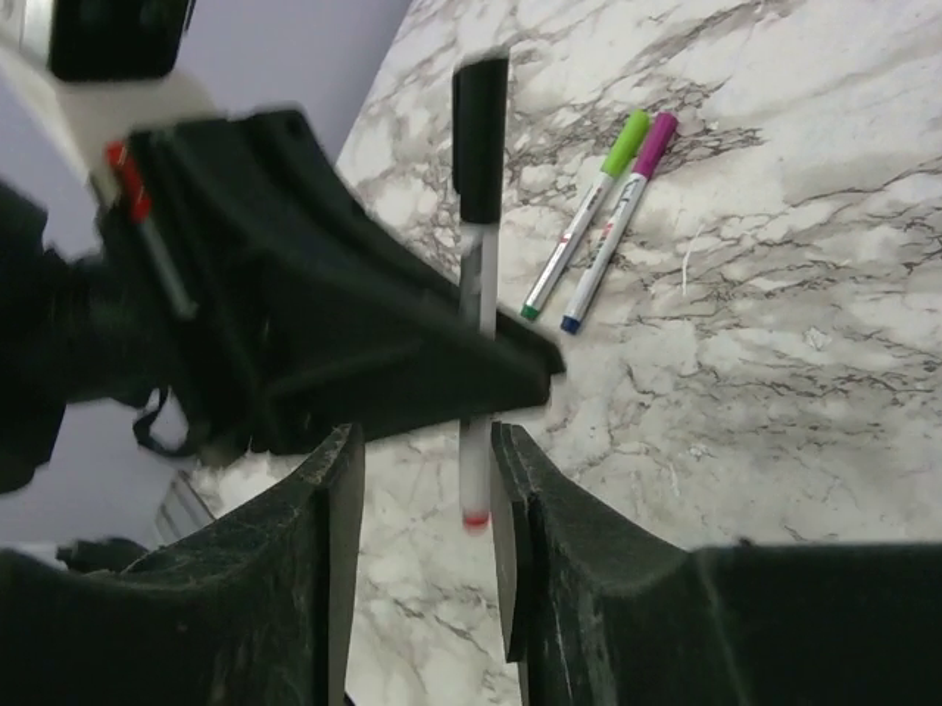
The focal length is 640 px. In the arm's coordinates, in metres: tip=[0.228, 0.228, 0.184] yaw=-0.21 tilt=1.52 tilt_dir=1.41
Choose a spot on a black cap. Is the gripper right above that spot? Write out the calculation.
Black cap: pixel (479, 96)
Spot straight below the gripper: (755, 581)
Gap right in the picture ≈ 0.041 m, after correcting for the viewing angle (in raw pixels, the point is left of the landing spot)
Gap up in the picture ≈ 0.065 m
Picture right, in the arm's axes = (cos(yaw), sin(yaw)) = (cos(-0.21), sin(-0.21)) = (0.978, -0.208)
Picture up, in the arm's axes = (-sin(yaw), cos(yaw)) = (0.208, 0.978)
Move = gap right · picture right + gap up · picture up = 0.041 · (0.978, -0.208) + 0.065 · (0.208, 0.978) = (0.054, 0.055) m
New position = tip + move = (0.228, 0.228) + (0.054, 0.055) = (0.282, 0.283) m
Distance to move = √(0.054² + 0.055²) = 0.077 m
Lined up (within 0.02 m)? 0.077 ≥ 0.02, so no
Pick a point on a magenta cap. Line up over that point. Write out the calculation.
Magenta cap: pixel (660, 133)
Spot straight below the gripper: (755, 581)
Gap right in the picture ≈ 0.023 m, after correcting for the viewing angle (in raw pixels, the point is left of the landing spot)
Gap up in the picture ≈ 0.245 m
Picture right, in the arm's axes = (cos(yaw), sin(yaw)) = (cos(-0.21), sin(-0.21)) = (0.978, -0.208)
Picture up, in the arm's axes = (-sin(yaw), cos(yaw)) = (0.208, 0.978)
Move = gap right · picture right + gap up · picture up = 0.023 · (0.978, -0.208) + 0.245 · (0.208, 0.978) = (0.073, 0.235) m
New position = tip + move = (0.228, 0.228) + (0.073, 0.235) = (0.301, 0.463) m
Distance to move = √(0.073² + 0.235²) = 0.246 m
Already lined up (within 0.02 m)? 0.246 ≥ 0.02, so no
